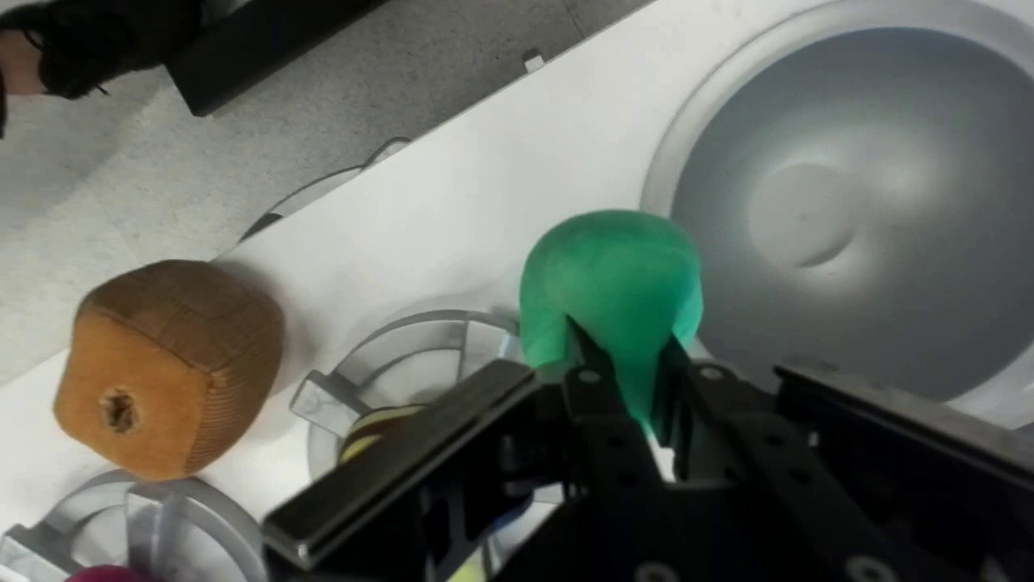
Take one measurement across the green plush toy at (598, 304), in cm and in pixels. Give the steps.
Physical span ~ 4.9 cm
Opposite edges: (521, 276), (694, 339)
Span in the image = sqrt((694 - 521)**2 + (339 - 276)**2) = 184 px
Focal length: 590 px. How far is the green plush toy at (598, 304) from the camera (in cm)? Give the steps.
Depth = focal length * physical span / span in the image = 590 * 4.9 / 184 = 15.7 cm
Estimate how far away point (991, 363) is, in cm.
22.9
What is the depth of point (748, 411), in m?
0.116
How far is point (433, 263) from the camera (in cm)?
25.6
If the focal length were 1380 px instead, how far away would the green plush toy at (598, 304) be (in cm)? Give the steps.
Depth = focal length * physical span / span in the image = 1380 * 4.9 / 184 = 36.8 cm
